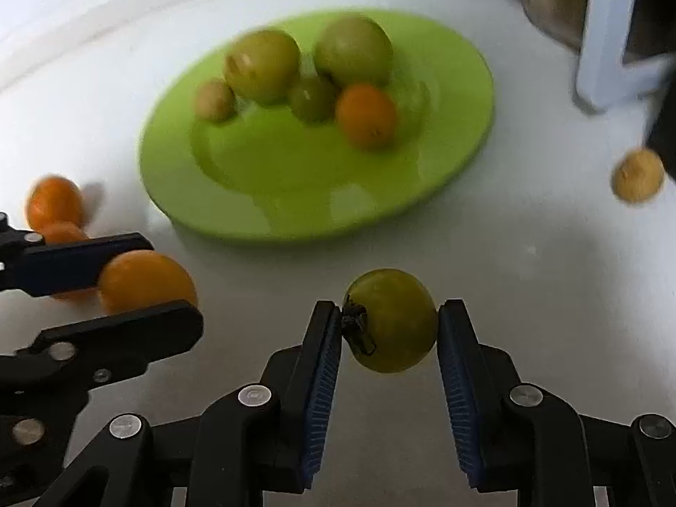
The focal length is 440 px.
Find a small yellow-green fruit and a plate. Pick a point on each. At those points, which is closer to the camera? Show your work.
Small yellow-green fruit: at (390, 319), depth ≈ 11.0 cm
Plate: at (312, 190), depth ≈ 21.7 cm
Compare the depths: 11.0 < 21.7
Answer: small yellow-green fruit
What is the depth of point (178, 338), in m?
0.119
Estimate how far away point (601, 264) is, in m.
0.181
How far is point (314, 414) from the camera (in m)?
0.078
